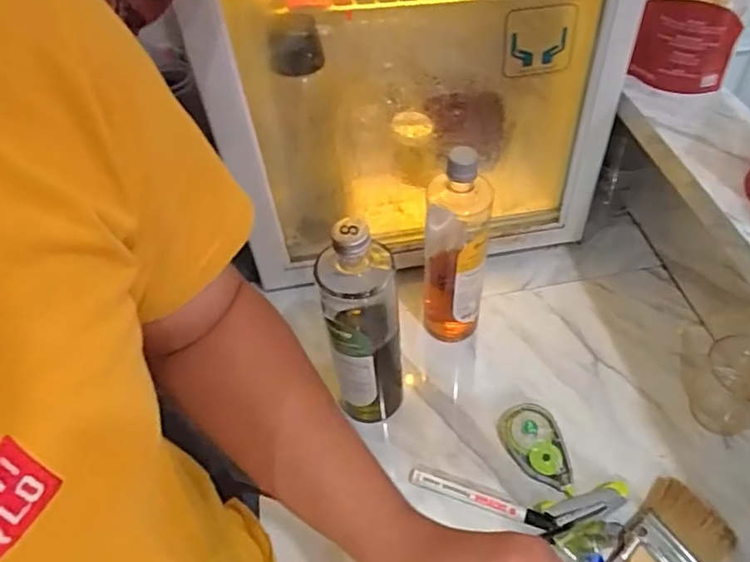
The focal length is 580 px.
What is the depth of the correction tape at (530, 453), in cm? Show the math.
Endpoints: (519, 404), (567, 494)
Real span ≈ 11.1 cm
Span in pixels = √((567 − 519)² + (494 − 404)²) = 102 px
Distance = focal length × real span / span in pixels = 580 × 11.1 / 102 = 63.1 cm
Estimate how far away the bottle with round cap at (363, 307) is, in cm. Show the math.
Endpoints: (342, 218), (385, 419)
Real span ≈ 20.2 cm
Span in pixels = √((385 − 342)² + (419 − 218)²) = 206 px
Distance = focal length × real span / span in pixels = 580 × 20.2 / 206 = 56.9 cm
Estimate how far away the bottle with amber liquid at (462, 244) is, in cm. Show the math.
Endpoints: (466, 145), (445, 342)
Real span ≈ 22.6 cm
Span in pixels = √((466 − 445)² + (342 − 145)²) = 198 px
Distance = focal length × real span / span in pixels = 580 × 22.6 / 198 = 66.2 cm
